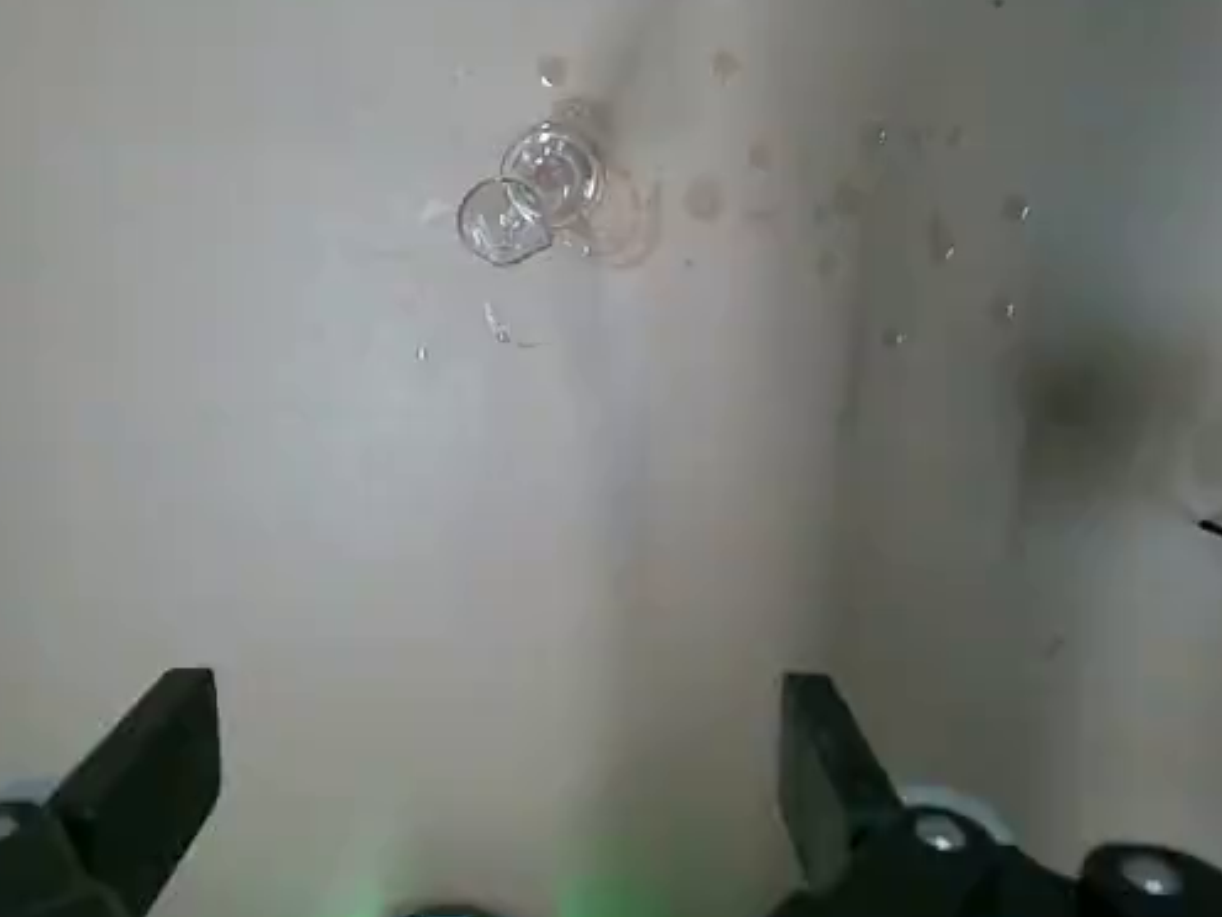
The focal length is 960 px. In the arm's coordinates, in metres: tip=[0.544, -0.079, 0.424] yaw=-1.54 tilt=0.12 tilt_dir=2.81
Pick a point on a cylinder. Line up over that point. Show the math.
Cylinder: at (538, 198)
Spot straight below the gripper: (584, 290)
Gap right in the image ≈ -0.026 m
Gap up in the image ≈ 0.054 m
Image right, in the arm's axes = (cos(yaw), sin(yaw)) = (cos(-1.54), sin(-1.54)) = (0.031, -1.000)
Image up, in the arm's axes = (-sin(yaw), cos(yaw)) = (1.000, 0.031)
Move = gap right · image right + gap up · image up = -0.026 · (0.031, -1.000) + 0.054 · (1.000, 0.031) = (0.053, 0.028) m
Goal = tip + move = (0.544, -0.079) + (0.053, 0.028) = (0.597, -0.051) m
Distance to move = √(0.053² + 0.028²) = 0.060 m
Lined up to begin with (within 0.02 m)? 0.060 ≥ 0.02, so no
